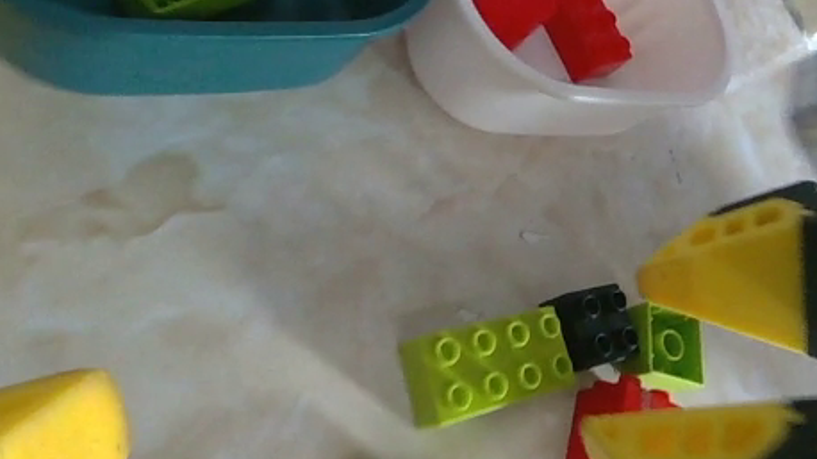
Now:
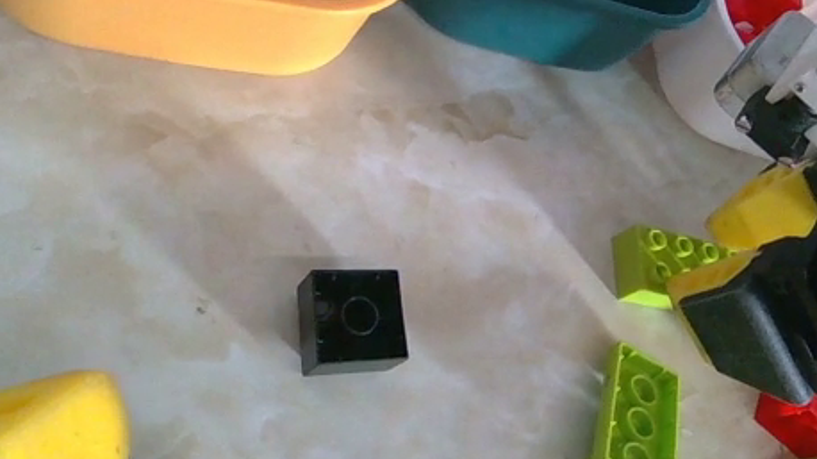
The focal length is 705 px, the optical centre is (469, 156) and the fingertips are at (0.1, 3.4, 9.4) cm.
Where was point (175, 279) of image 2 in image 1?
out of view
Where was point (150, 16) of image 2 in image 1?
out of view
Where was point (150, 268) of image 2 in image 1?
out of view
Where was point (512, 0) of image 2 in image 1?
[136, 47]
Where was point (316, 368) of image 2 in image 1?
out of view
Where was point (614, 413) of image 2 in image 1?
out of view
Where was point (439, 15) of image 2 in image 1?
[42, 71]
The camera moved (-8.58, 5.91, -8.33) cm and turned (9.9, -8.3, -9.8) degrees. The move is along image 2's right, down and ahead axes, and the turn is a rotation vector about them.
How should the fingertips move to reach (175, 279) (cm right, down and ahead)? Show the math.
In image 1: out of view, so can't triangulate
Depth by eye: about 23.7 cm
Right of the camera = (x - centre x) * depth / focal length = (175 - 469) * 23.7 / 705 = -9.9 cm
Down from the camera = (y - centre y) * depth / focal length = (279 - 156) * 23.7 / 705 = 4.1 cm
Offset = (right, down, depth) - fingertips = (-9.9, 4.1, 23.7) - (0.1, 3.4, 9.4) = (-10.0, 0.7, 14.3) cm
Between the fingers? no
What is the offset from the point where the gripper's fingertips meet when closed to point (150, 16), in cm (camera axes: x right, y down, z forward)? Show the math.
In image 1: out of view, so can't triangulate
Depth by eye: about 23.0 cm
Right of the camera = (x - centre x) * depth / focal length = (150 - 469) * 23.0 / 705 = -10.4 cm
Down from the camera = (y - centre y) * depth / focal length = (16 - 156) * 23.0 / 705 = -4.6 cm
Offset = (right, down, depth) - fingertips = (-10.4, -4.6, 23.0) - (0.1, 3.4, 9.4) = (-10.5, -8.0, 13.6) cm
Between the fingers? no
